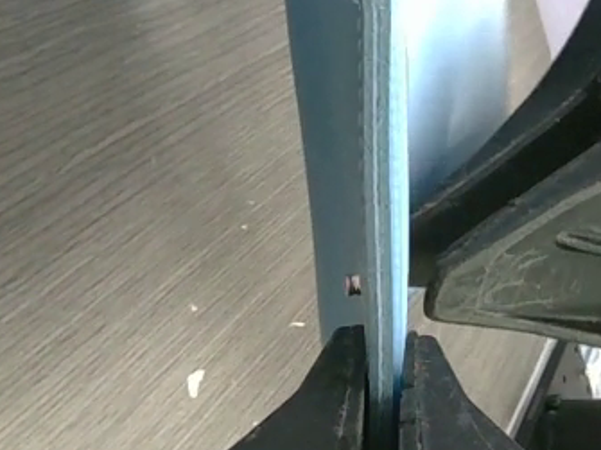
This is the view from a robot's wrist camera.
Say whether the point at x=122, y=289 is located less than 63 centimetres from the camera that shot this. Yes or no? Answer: yes
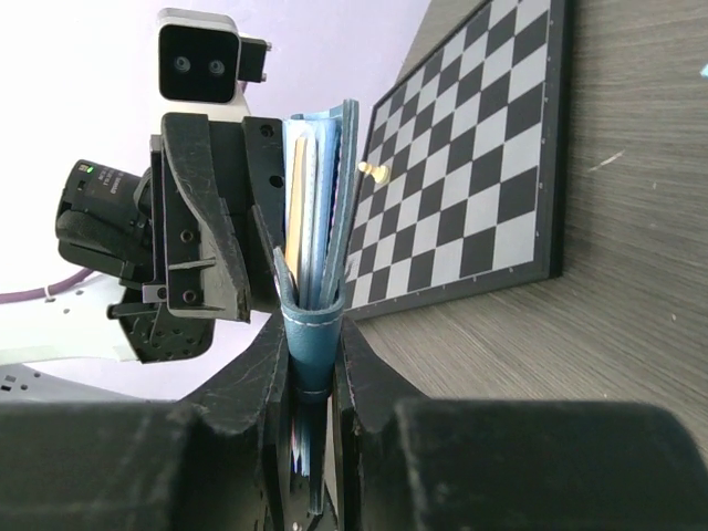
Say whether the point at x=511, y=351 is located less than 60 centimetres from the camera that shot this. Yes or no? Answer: yes
